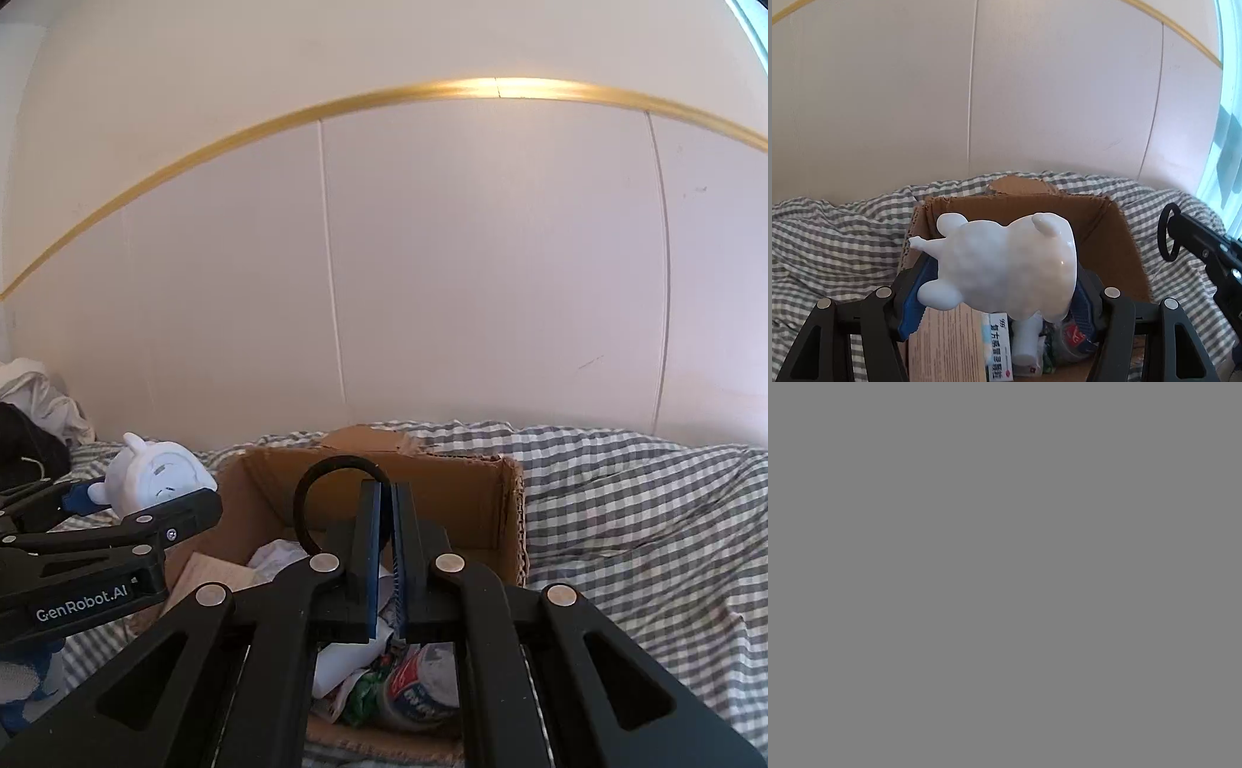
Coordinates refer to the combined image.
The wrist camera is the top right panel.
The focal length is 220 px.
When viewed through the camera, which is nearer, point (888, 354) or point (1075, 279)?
point (888, 354)

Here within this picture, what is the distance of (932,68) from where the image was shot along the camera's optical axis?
0.296 m

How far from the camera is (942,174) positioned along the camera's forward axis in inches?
15.44

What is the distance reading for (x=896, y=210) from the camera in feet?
1.041

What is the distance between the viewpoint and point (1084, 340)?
0.209m

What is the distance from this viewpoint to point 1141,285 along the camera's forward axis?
210 mm

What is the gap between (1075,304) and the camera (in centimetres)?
8.1

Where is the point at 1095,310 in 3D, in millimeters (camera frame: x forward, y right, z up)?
(67, 33, -44)

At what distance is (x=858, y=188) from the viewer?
375 millimetres

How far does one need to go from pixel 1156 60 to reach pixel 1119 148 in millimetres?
228

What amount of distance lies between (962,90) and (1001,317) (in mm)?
334

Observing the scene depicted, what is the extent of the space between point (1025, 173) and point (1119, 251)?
0.204 metres

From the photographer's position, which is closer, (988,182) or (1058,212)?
(1058,212)

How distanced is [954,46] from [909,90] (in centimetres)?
10.3

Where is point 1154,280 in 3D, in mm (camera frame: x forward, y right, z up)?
(341, 298, -179)

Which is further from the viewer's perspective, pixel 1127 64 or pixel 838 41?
pixel 1127 64

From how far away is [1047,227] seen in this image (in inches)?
3.07
